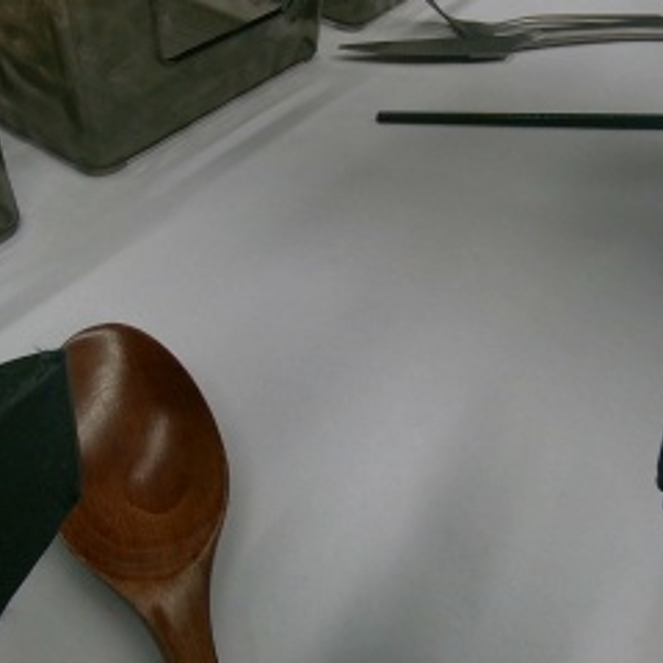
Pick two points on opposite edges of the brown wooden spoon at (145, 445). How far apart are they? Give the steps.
True span ≈ 6.7 cm
Opposite edges: (143, 619), (147, 335)
Apparent span = √((147 - 143)² + (619 - 335)²) = 284 px
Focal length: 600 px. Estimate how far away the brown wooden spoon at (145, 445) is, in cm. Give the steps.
Depth = focal length × true span / apparent span = 600 × 6.7 / 284 = 14.2 cm
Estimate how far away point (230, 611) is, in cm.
13.2
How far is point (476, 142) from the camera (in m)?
0.27
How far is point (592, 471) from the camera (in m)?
0.17
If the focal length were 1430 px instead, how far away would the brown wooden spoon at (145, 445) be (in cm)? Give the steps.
Depth = focal length × true span / apparent span = 1430 × 6.7 / 284 = 33.7 cm
